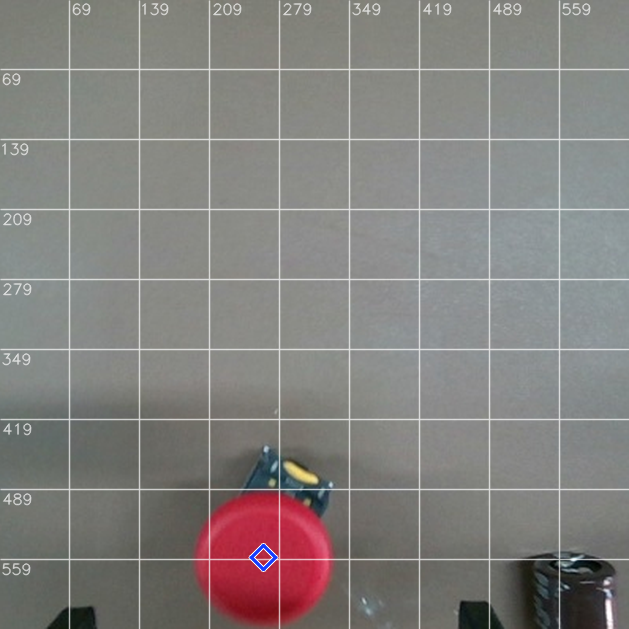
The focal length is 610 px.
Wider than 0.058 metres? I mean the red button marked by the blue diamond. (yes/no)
no
